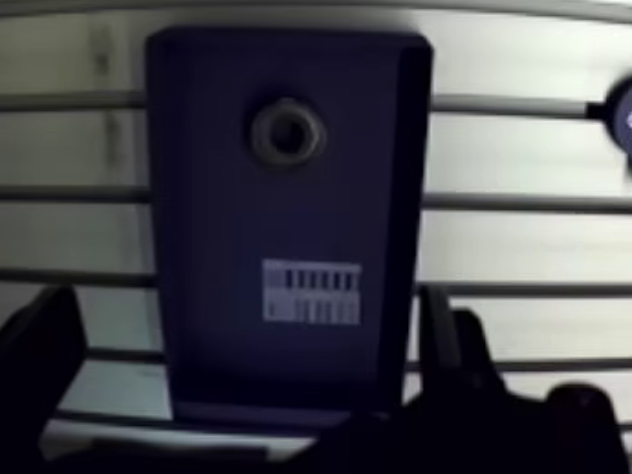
sensor-to-point (196, 149) distance	33.7 cm
point (213, 169) distance to camera	34.1 cm
point (532, 343) vs point (370, 83) closest	point (370, 83)
